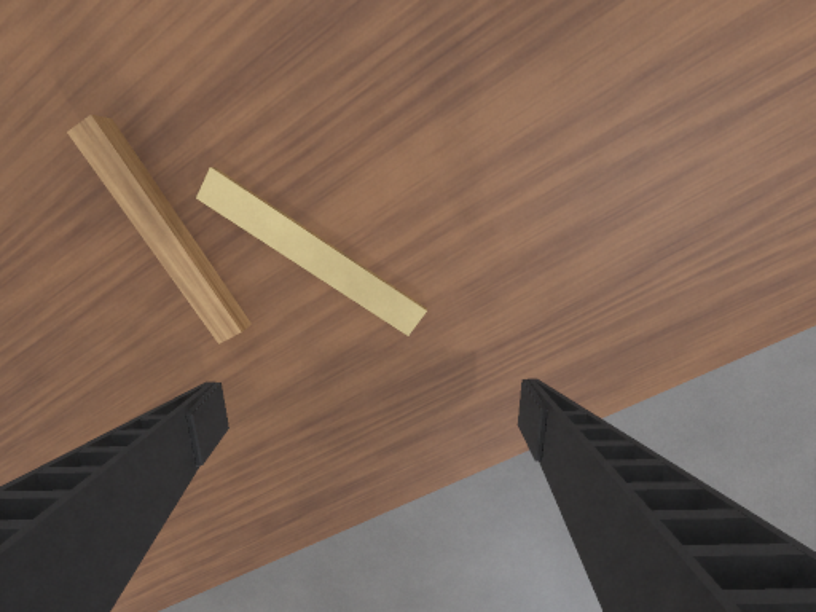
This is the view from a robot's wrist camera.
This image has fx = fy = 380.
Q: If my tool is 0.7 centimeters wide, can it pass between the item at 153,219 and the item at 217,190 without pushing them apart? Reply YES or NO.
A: YES.
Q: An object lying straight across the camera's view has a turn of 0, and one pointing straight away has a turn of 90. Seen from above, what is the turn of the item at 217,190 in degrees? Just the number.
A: 34
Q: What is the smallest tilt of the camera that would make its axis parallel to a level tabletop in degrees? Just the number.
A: 71
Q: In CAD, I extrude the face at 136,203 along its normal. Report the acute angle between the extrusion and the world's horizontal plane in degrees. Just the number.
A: 90
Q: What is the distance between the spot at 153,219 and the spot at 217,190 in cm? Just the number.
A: 2.5
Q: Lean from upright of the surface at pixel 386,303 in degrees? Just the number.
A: 90
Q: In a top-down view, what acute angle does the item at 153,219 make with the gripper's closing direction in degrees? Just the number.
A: 62
